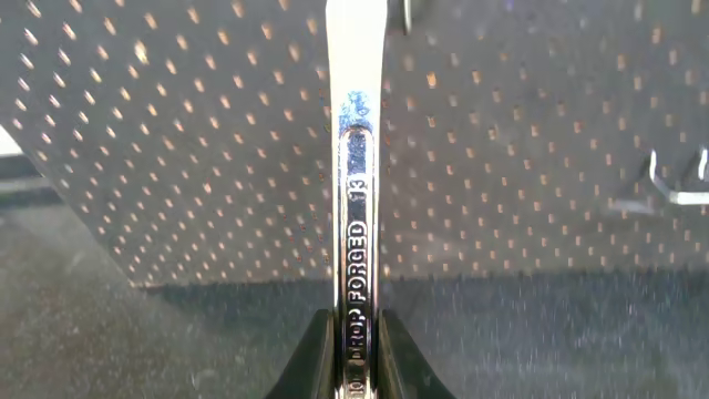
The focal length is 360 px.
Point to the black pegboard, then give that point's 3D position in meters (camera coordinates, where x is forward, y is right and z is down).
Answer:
(166, 144), at (0.253, -0.127, -0.039)

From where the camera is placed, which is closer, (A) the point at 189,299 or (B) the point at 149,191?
(B) the point at 149,191

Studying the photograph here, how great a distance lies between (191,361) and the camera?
30.4 cm

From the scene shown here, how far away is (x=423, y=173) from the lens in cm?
25.3

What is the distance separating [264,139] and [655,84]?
9.33 inches

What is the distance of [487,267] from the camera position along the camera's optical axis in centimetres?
31.2

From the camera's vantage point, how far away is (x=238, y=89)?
22.2 centimetres

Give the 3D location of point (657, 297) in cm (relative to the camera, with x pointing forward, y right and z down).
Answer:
(28.3, 24.7, 7.7)

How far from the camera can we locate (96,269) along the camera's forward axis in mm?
389

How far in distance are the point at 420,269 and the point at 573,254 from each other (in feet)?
0.411

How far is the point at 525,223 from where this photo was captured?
0.908ft

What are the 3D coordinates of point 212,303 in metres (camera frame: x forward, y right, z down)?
(0.339, -0.127, 0.097)

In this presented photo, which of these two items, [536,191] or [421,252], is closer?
[536,191]

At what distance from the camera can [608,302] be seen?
0.940 ft

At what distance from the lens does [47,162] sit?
27.2cm

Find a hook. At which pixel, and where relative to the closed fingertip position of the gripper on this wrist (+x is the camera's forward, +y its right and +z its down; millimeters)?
(689, 198), offset (123, 211, -37)

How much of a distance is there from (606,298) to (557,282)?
36mm

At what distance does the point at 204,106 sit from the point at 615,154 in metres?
0.270

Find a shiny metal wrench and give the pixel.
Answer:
(357, 211)

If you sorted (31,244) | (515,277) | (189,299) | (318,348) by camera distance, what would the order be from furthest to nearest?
1. (31,244)
2. (189,299)
3. (515,277)
4. (318,348)
